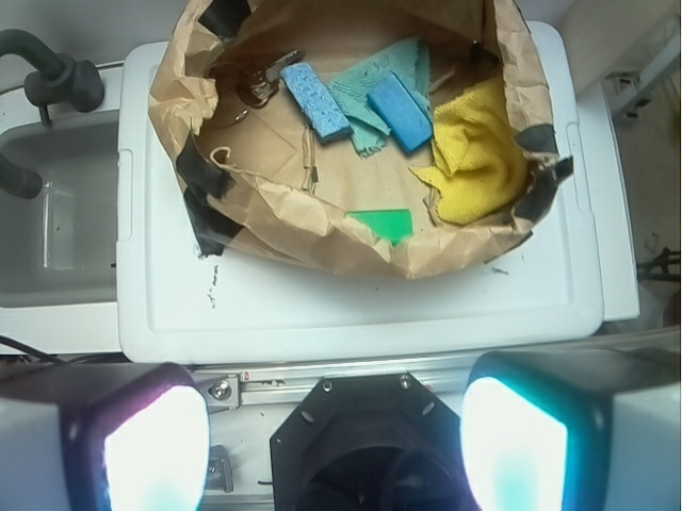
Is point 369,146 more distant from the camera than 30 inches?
no
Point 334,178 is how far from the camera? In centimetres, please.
29.9 centimetres from the camera.
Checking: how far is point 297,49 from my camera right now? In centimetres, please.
Estimated at 29.9 centimetres.
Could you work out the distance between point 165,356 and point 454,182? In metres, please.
Around 0.276 metres, point to point.
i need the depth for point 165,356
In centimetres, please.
Looks like 28.2 centimetres.
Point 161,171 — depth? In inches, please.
Maybe 11.7 inches.
